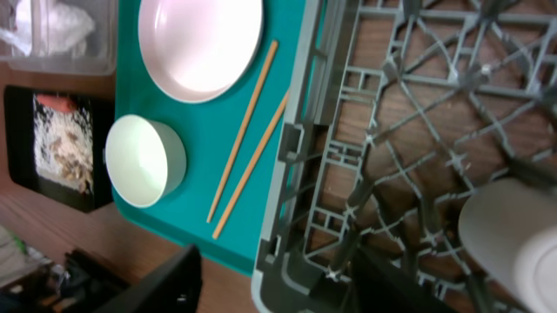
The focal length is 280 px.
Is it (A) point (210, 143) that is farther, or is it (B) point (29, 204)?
(B) point (29, 204)

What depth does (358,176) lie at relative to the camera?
269 millimetres

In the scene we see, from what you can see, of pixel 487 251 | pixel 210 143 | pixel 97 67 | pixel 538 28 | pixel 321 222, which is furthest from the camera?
pixel 97 67

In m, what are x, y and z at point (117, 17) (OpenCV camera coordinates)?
(-0.232, -0.203, 0.412)

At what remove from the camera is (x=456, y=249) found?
0.224 metres

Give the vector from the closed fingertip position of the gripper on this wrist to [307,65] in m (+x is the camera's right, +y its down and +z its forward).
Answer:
(0.022, -0.097, 0.100)

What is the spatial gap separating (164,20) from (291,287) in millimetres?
357

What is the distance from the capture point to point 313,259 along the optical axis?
0.306m

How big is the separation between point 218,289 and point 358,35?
14.19 inches

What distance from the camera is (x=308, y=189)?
0.298 m

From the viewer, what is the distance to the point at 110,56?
424 millimetres

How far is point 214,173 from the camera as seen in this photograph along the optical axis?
36.3 cm

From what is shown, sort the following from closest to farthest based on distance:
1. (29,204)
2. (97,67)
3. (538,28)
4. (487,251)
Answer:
(487,251) < (538,28) < (97,67) < (29,204)

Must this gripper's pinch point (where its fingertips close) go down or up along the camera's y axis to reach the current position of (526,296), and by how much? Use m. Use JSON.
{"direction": "down", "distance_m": 0.036}

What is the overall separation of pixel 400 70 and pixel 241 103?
17.4 cm

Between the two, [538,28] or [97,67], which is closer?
[538,28]

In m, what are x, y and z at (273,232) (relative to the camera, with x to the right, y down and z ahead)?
(-0.002, 0.061, 0.225)

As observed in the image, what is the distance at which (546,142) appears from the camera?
217 millimetres

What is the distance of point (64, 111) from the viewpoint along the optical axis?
0.481 m

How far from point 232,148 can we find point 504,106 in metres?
0.267

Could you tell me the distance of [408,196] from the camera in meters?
0.264

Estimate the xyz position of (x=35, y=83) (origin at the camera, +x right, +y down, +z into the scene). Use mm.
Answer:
(-467, -139, 543)

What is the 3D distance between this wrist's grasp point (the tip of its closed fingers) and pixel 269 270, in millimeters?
159

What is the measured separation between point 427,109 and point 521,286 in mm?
150

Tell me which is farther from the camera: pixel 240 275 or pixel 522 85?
pixel 240 275

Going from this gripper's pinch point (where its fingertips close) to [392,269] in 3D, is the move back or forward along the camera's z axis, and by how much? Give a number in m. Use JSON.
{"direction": "back", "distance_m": 0.023}

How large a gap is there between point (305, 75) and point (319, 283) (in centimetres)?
20.5
